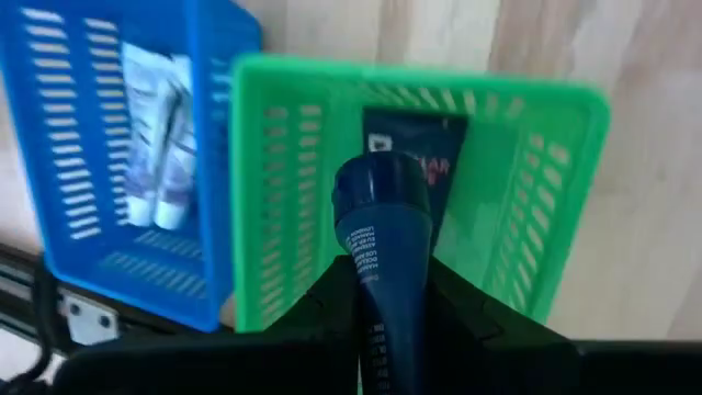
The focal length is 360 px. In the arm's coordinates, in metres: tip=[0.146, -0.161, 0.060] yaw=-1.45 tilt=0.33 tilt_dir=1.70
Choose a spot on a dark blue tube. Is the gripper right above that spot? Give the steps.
Dark blue tube: pixel (377, 192)
Spot straight below the gripper: (426, 187)
Error right in the picture: about 0.000 m
Error up in the picture: about 0.027 m
Picture right, in the arm's axes = (cos(yaw), sin(yaw)) = (cos(-1.45), sin(-1.45)) = (0.121, -0.993)
Picture up, in the arm's axes = (-sin(yaw), cos(yaw)) = (0.993, 0.121)
Move = error right * picture right + error up * picture up = 0.000 * (0.121, -0.993) + 0.027 * (0.993, 0.121) = (0.027, 0.003) m
New position = tip + move = (0.146, -0.161) + (0.027, 0.003) = (0.173, -0.158) m
Length of the move = sqrt(0.027^2 + 0.003^2) = 0.027 m
Lined up (within 0.02 m)? 0.027 >= 0.02, so no
